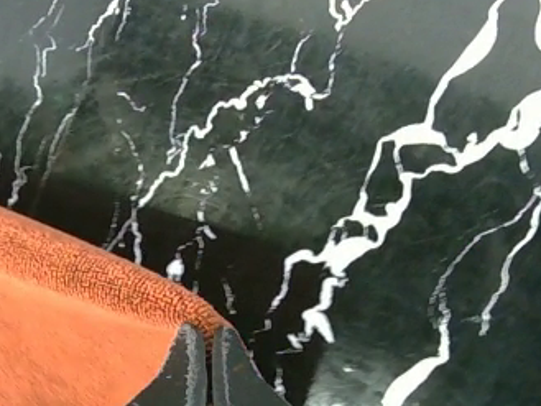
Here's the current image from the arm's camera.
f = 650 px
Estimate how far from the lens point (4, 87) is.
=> 26.7 cm.
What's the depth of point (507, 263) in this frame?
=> 21.3 cm.
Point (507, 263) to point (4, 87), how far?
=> 20.8 cm.
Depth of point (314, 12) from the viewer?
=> 23.5 cm.
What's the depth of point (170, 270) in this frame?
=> 24.3 cm.
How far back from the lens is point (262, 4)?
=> 24.0 cm.
